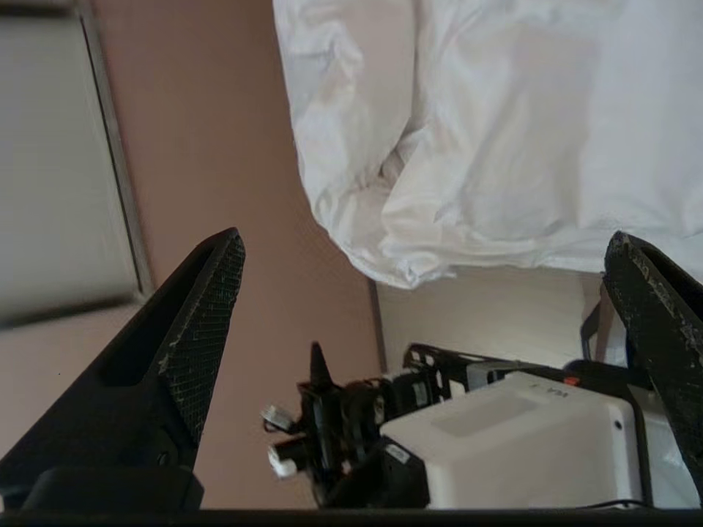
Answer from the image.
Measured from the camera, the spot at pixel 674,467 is 45.8 cm away.
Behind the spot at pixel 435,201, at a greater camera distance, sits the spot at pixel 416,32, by 13.4 cm.
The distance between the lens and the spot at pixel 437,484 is 44.3 cm.
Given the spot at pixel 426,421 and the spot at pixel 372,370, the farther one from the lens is the spot at pixel 372,370.
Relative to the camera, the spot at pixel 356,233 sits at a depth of 81.3 cm.
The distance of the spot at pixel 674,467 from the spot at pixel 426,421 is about 26.1 cm.
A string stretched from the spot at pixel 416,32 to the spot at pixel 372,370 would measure 199.2 cm.
